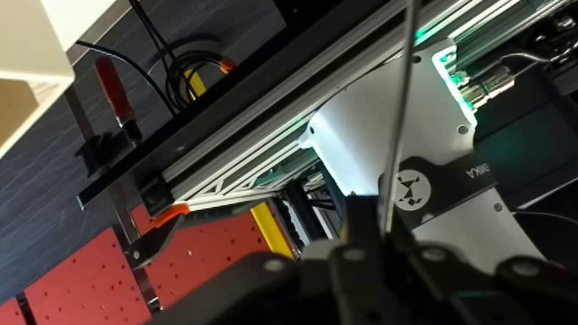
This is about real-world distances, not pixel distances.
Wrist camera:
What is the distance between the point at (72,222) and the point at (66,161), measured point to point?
103 cm

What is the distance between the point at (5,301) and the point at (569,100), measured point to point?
491 cm

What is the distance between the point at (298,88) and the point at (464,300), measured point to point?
42 cm

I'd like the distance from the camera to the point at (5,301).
453 cm

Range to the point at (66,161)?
270 cm

